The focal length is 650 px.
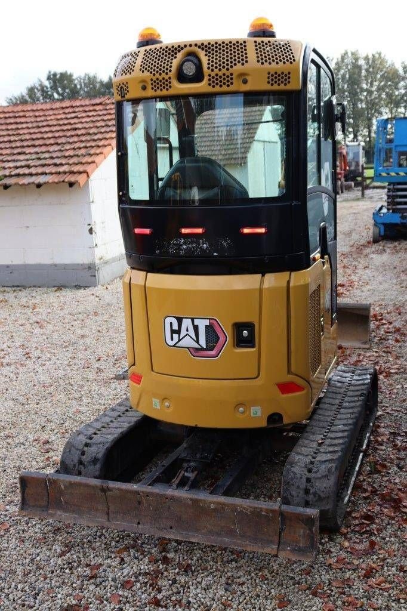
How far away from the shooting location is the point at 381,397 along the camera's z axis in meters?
7.18

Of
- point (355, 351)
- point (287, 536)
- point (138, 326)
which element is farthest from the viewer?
point (355, 351)

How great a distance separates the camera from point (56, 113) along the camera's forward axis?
55.5 ft

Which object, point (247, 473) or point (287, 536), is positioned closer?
point (287, 536)

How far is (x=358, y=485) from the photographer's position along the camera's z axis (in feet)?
17.3

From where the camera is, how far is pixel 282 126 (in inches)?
167

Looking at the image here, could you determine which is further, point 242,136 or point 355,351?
point 355,351

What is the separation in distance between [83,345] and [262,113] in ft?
21.0

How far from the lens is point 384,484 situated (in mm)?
5273

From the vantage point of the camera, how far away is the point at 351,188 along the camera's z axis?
115ft

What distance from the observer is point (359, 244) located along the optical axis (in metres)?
18.1

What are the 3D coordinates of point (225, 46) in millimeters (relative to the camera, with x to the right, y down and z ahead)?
(138, -1642, 4145)

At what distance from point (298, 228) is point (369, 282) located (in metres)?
9.46

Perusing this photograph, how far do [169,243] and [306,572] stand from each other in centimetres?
234

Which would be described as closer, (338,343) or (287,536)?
(287,536)

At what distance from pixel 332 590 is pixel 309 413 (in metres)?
1.16

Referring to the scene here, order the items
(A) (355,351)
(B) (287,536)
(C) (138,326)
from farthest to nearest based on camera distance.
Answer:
(A) (355,351)
(C) (138,326)
(B) (287,536)

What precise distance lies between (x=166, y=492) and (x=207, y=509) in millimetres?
297

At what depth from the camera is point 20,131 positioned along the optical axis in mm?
16344

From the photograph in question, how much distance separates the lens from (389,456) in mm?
5754

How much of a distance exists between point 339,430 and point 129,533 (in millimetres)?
1729

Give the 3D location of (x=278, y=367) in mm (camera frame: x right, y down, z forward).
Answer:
(510, 417, 4422)

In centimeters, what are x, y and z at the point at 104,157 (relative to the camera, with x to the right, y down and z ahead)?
(-216, -321, 1424)
